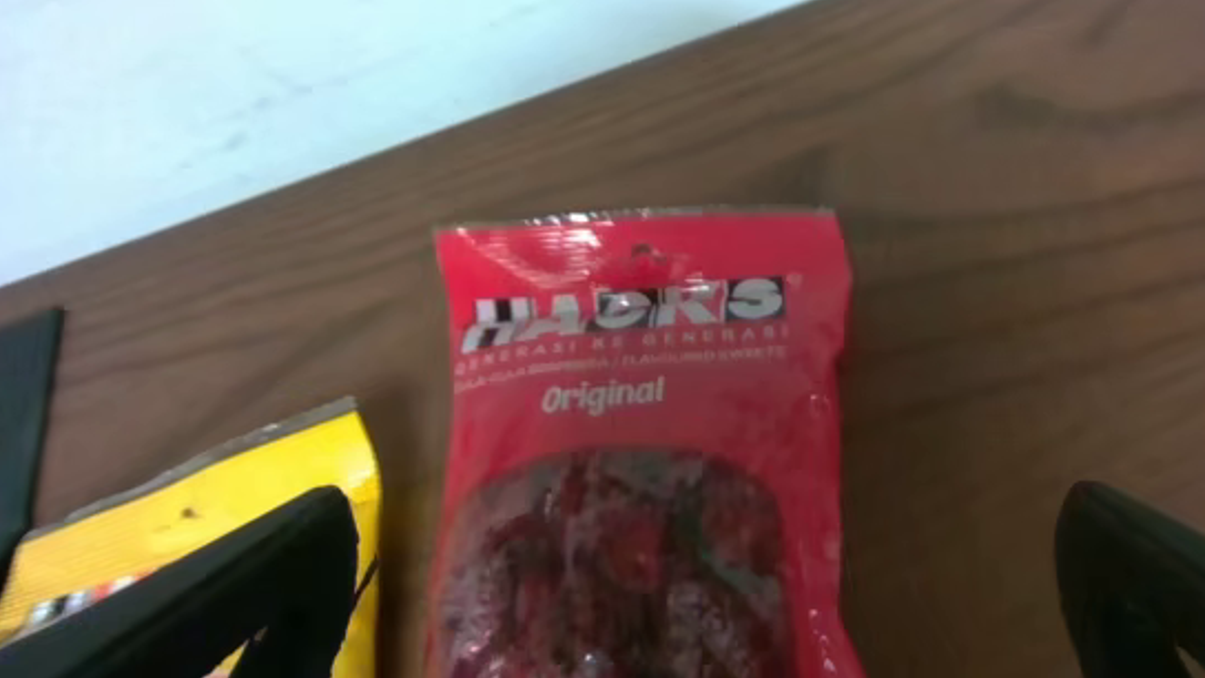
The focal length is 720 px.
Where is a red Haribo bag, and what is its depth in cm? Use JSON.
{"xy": [641, 539], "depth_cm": 14.9}
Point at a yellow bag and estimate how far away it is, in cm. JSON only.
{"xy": [85, 557], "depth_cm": 18.8}
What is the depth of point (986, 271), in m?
0.202
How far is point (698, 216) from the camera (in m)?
0.204
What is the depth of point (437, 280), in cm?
22.9
